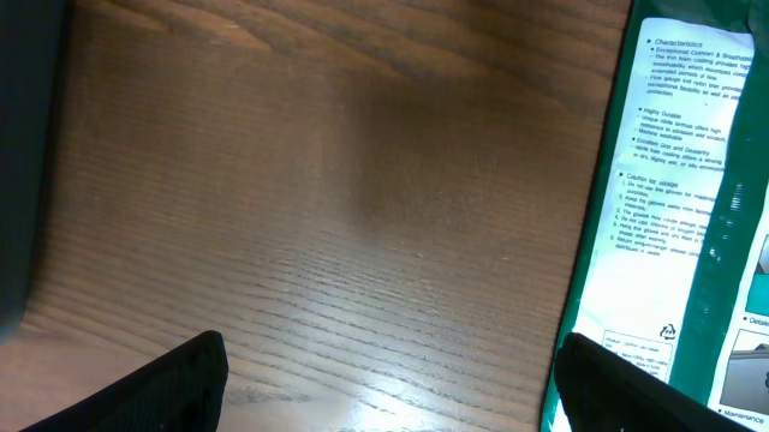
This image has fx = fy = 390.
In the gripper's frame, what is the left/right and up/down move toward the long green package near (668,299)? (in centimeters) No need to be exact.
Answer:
Aligning the claw with the long green package near (668,299) in the end effector's frame takes 14 cm to the right and 5 cm down.
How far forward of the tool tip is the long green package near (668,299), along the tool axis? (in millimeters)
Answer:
The long green package near (668,299) is 83 mm ahead.
